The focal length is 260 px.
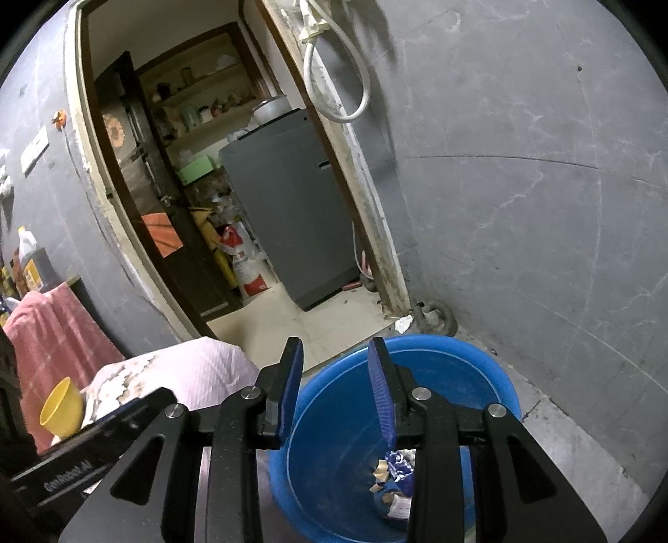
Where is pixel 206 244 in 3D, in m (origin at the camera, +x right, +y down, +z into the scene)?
(-0.758, -0.204, 1.434)

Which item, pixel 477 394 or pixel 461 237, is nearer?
pixel 477 394

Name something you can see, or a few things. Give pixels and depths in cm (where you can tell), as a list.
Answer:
- grey appliance (288, 201): 102.9 cm
- yellow cup (61, 412)

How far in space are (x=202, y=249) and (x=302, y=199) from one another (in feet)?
2.491

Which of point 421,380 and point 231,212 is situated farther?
point 231,212

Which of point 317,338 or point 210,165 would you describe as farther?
point 210,165

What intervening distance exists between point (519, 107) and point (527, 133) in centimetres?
4.3

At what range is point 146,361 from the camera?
0.314 m

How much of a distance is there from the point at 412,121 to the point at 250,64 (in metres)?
1.647

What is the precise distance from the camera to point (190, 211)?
53.83 inches

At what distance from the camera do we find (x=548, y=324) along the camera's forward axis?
392 mm

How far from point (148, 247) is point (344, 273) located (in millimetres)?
869

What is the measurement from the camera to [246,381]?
33.3 cm

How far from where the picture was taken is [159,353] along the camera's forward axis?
1.080 ft

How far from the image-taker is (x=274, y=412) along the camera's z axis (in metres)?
0.070

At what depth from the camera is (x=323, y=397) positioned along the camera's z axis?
12.53 inches

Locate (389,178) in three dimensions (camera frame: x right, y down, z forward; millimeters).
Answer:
(178, -304, 725)

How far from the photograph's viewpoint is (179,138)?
4.774 ft
